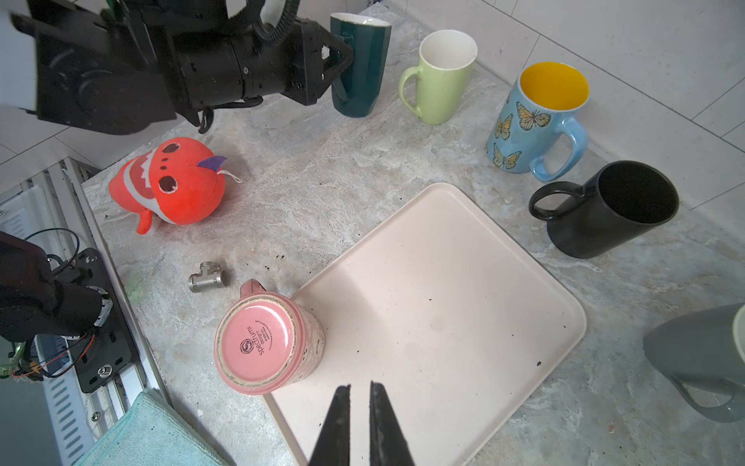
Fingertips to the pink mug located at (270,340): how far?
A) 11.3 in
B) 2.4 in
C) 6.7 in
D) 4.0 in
C
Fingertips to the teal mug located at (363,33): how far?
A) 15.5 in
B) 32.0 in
A
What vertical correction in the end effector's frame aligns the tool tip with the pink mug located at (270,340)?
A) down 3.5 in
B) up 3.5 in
A
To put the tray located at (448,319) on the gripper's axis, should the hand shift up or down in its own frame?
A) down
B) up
A
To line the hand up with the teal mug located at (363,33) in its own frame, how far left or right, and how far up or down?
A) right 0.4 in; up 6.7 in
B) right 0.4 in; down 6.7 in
A
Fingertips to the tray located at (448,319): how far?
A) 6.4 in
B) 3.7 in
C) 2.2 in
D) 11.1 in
D
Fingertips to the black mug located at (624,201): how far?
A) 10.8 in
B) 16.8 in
B
